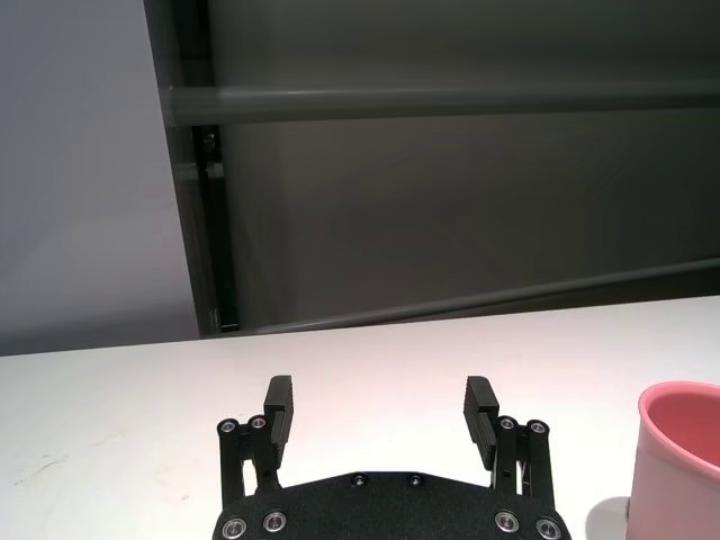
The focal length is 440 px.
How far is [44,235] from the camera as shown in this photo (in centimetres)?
42.5

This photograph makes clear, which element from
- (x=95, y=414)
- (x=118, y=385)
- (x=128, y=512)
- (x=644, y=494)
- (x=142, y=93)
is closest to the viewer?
(x=644, y=494)

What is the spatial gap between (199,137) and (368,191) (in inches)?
12.73

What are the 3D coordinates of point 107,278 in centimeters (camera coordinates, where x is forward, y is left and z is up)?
(45.3, 25.7, -0.9)

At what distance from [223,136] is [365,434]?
25.57 inches

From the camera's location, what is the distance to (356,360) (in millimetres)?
400

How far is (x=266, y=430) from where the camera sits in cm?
14.9

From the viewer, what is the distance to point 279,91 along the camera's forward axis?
574mm

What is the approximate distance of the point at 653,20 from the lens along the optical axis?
36.08 inches

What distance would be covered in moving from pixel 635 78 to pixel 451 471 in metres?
1.026

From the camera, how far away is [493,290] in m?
1.016

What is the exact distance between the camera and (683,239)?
1133 mm

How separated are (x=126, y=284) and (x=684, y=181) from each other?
1232mm

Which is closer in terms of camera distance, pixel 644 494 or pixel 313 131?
pixel 644 494

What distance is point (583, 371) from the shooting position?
37.4 centimetres

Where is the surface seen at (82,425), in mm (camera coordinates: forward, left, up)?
(323, 202, -116)

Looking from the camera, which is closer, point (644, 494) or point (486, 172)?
point (644, 494)

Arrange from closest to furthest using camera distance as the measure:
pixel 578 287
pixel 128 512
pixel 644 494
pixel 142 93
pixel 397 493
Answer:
pixel 397 493 < pixel 644 494 < pixel 128 512 < pixel 142 93 < pixel 578 287

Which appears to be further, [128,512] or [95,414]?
[95,414]

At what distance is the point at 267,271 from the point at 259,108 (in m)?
0.374

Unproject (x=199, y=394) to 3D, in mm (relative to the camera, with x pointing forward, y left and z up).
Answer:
(357, 127, -102)

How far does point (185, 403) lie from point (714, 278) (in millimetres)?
1386

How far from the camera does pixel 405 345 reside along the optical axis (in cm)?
42.2
